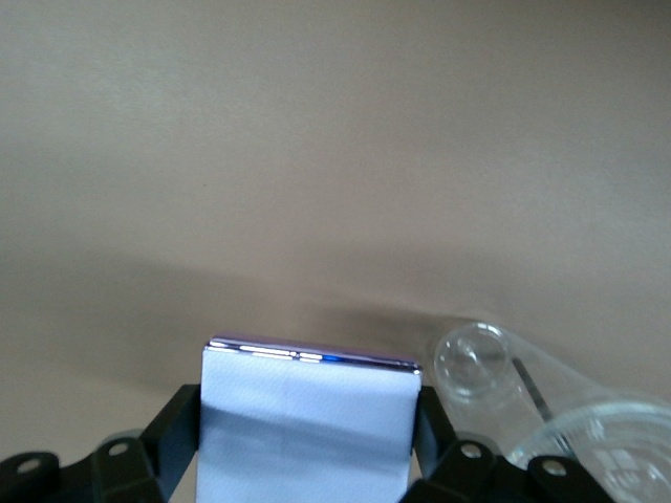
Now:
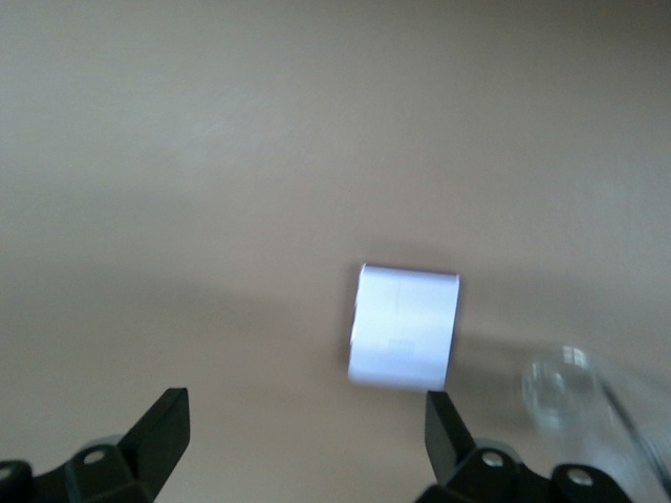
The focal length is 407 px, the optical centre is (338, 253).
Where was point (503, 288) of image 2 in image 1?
[420, 257]
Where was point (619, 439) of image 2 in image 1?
[526, 413]
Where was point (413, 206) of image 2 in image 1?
[324, 160]
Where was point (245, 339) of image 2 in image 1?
[121, 312]
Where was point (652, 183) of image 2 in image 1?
[574, 149]
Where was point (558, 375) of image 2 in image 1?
[471, 351]
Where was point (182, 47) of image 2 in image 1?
out of view
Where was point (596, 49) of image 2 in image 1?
out of view
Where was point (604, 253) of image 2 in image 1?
[523, 221]
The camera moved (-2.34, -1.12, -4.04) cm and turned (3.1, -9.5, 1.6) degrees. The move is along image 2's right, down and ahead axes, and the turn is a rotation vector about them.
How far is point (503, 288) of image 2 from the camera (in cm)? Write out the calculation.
Same point in image 1: (420, 257)
Lens distortion: small
Without the rotation = (420, 257) rotated by (-3.1, 9.5, -1.6) degrees = (494, 276)
Parallax in y = 276 − 288 = -12 px
Pixels from centre = 276 − 253 = 23 px
Depth = (focal length × move down − pixels from centre × move ahead) / parallax = (407 × (-1.12) − 23 × (-4.04)) / (-12) = (-455.84 − (-92.92)) / (-12) = -362.92 / (-12) = 30.2 cm
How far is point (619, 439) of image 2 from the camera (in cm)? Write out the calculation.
Same point in image 1: (526, 413)
Lens distortion: small
Without the rotation = (526, 413) rotated by (-3.1, 9.5, -1.6) degrees = (627, 450)
Parallax in y = 450 − 439 = 11 px
Pixels from centre = 450 − 253 = 197 px
Depth = (focal length × move down − pixels from centre × move ahead) / parallax = (407 × (-1.12) − 197 × (-4.04)) / 11 = (-455.84 − (-795.88)) / 11 = 340.04 / 11 = 30.9 cm
